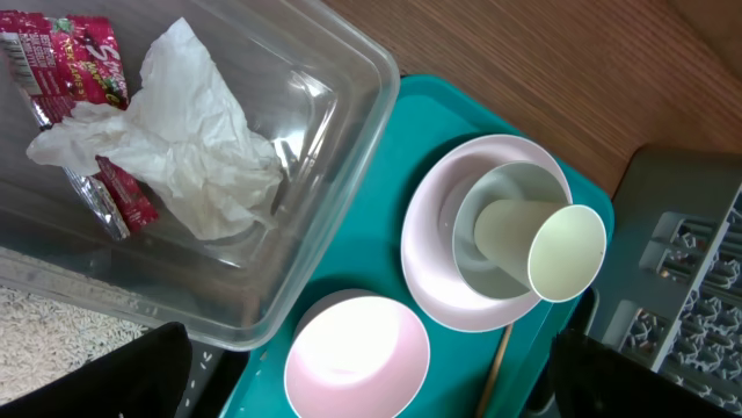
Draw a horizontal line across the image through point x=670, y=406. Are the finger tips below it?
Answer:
No.
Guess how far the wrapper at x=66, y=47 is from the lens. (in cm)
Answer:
21.6 centimetres.
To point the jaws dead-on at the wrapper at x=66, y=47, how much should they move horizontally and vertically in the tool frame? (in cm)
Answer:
17.7 centimetres to the left, 6.2 centimetres up.
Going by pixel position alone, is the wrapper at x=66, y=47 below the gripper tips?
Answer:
No.
